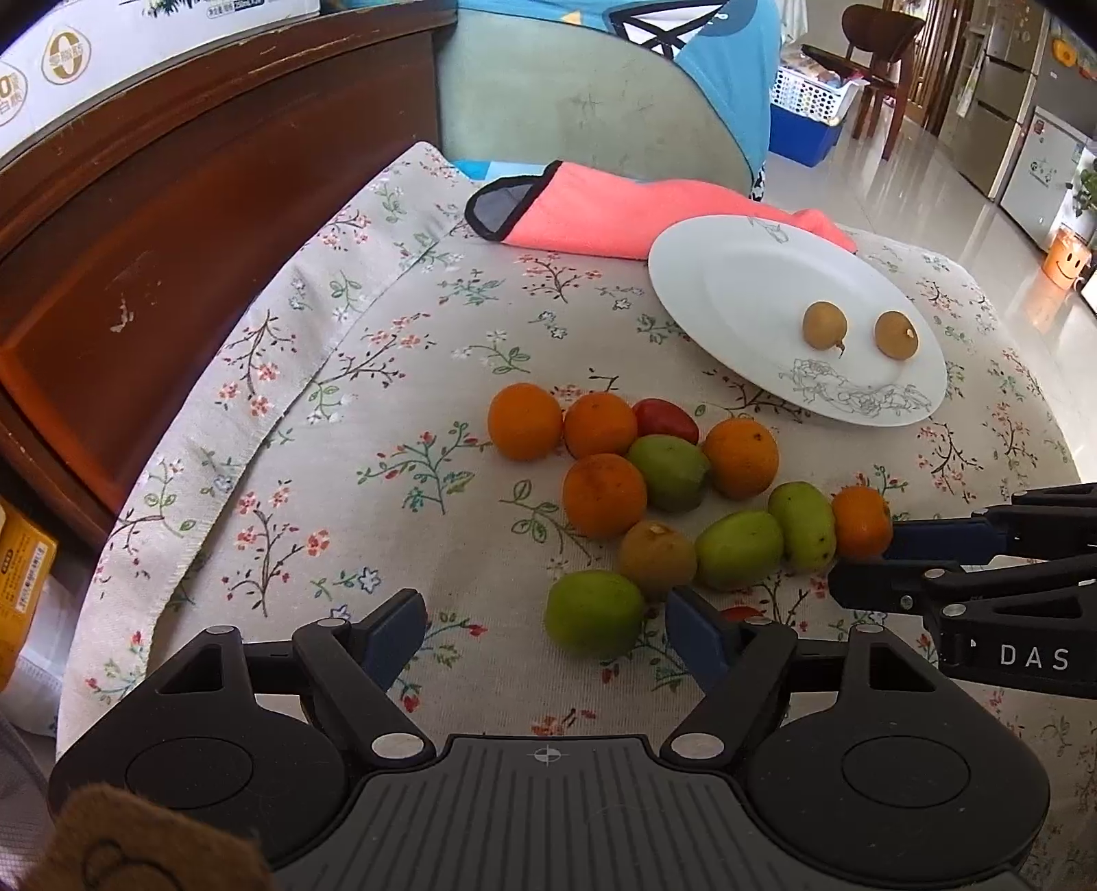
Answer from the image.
[request] Estimate depth: the white plate.
1) 48 millimetres
2) 292 millimetres
3) 160 millimetres
4) 88 millimetres
[reply] 2)
[request] Is the red tomato near (657, 416) or is the orange near (603, 499) the farther one from the camera?
1) the orange
2) the red tomato
[reply] 2)
[request] camera to the pink towel distance pls
1) 304 millimetres
2) 568 millimetres
3) 1059 millimetres
[reply] 1)
[request] From this photo, how wide is the orange near (603, 499)?
1) 31 millimetres
2) 50 millimetres
[reply] 1)
